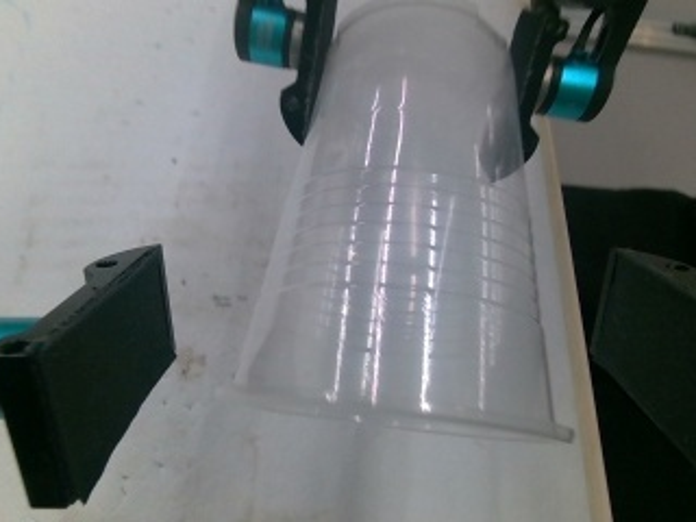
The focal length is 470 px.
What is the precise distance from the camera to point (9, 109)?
253 mm

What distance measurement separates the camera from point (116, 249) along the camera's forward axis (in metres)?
0.227

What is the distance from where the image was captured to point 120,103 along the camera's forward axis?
0.259 metres

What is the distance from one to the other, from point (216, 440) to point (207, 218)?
10.5cm

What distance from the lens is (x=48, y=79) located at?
26.2cm

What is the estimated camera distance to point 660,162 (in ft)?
3.445

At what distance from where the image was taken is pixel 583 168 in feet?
3.383

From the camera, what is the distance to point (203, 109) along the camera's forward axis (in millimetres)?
261

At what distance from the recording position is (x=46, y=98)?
257 mm

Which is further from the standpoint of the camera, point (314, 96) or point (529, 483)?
point (529, 483)

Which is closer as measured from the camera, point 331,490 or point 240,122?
point 331,490

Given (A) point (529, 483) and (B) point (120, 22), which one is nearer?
(A) point (529, 483)

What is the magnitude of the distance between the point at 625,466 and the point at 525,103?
298 mm

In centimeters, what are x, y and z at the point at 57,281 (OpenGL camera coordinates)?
(-13.7, -1.0, -21.9)

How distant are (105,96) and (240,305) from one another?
14.7cm

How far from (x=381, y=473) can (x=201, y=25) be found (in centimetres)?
26.9

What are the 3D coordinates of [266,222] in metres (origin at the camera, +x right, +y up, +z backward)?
(-0.041, 0.019, -0.237)

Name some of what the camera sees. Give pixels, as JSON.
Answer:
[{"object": "cup", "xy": [412, 294]}]
